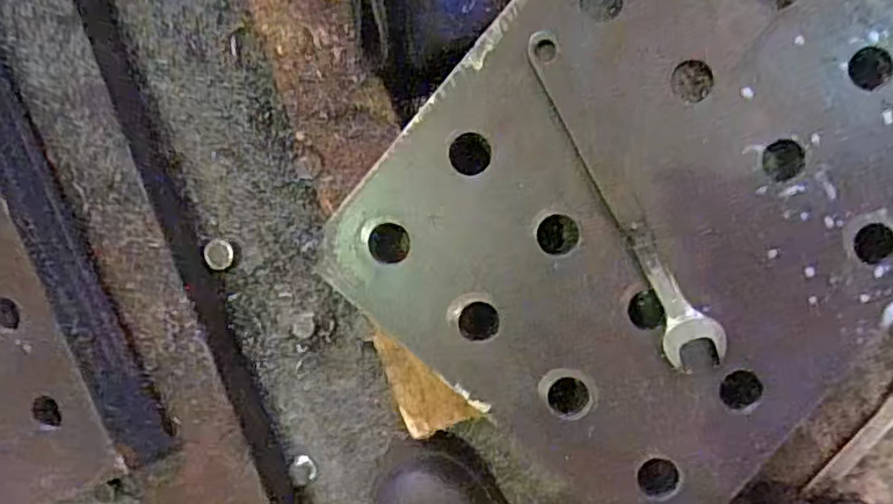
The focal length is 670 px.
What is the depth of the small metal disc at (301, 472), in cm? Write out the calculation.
Edge pixels: (303, 454), (303, 487)
Physical size ~ 2.7 cm
Size in pixels = 487 - 454 = 33 px
Distance from the camera = focal length * physical size / size in pixels = 670 * 2.7 / 33 = 54.8 cm
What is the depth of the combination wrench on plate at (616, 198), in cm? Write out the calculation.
Edge pixels: (530, 40), (718, 361)
Physical size ~ 22.7 cm
Size in pixels = sqrt((718 - 530)**2 + (361 - 40)**2) = 372 px
Distance from the camera = focal length * physical size / size in pixels = 670 * 22.7 / 372 = 40.9 cm
